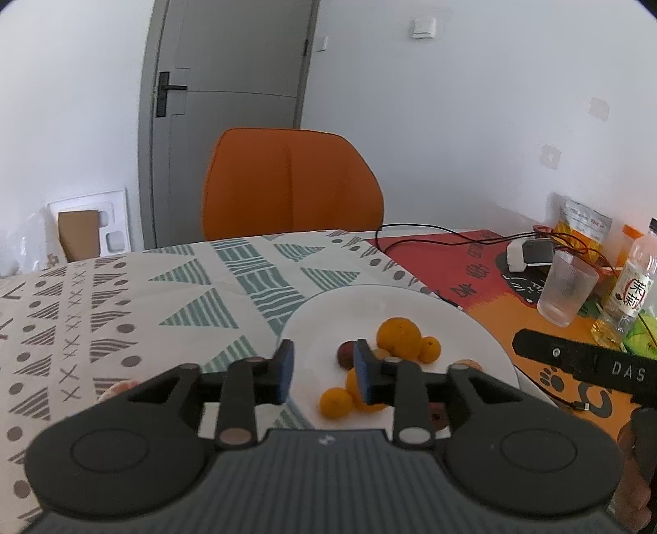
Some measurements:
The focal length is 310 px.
- which one closer to camera, the white plate at (329, 312) or the orange chair at (288, 185)?
- The white plate.
- Camera-to-pixel (485, 266) range?
- ~52 centimeters.
- Depth reading at pixel (240, 517)?
- ~4 centimeters.
- What's the straight distance from the orange chair at (288, 185) over to the white plate at (329, 312)?
- ~53 centimeters.
- How far off is pixel (253, 263) from whoever took this picture?
- ~39 centimeters.
- camera to pixel (516, 378) longer than camera to pixel (95, 203)?
- No.
